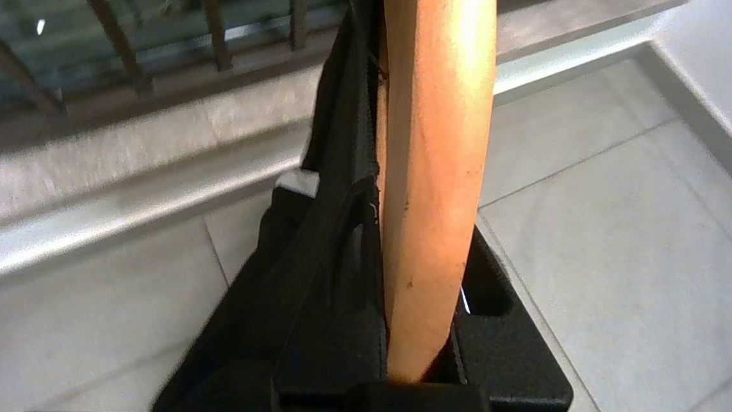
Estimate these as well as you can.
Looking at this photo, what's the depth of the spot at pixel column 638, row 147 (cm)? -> 129.1
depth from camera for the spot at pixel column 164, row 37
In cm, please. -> 64.1
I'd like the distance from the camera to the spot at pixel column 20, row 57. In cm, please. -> 54.9
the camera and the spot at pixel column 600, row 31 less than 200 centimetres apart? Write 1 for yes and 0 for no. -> 1
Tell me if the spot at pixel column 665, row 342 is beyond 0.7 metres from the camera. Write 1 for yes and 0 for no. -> 1
